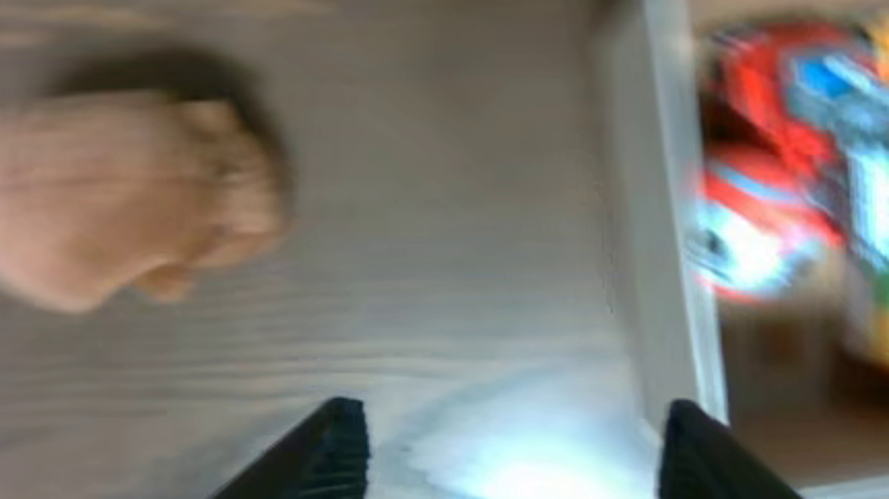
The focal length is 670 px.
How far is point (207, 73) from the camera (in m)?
0.315
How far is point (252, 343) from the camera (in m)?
0.313
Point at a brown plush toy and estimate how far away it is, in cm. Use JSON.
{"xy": [114, 184], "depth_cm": 22.9}
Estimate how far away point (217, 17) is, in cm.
31.5
